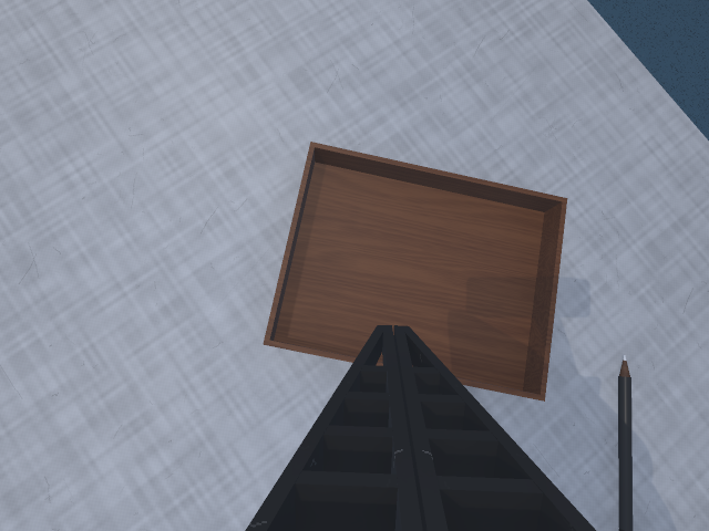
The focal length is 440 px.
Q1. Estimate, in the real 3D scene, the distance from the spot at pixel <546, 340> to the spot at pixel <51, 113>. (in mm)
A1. 380 mm.

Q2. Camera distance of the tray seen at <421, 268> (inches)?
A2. 12.5 in.

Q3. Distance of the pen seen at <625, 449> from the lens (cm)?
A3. 30.1 cm.

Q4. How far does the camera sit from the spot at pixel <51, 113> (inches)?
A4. 12.6 in.

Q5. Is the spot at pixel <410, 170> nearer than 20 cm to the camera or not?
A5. No.

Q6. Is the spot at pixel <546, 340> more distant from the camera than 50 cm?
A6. No.

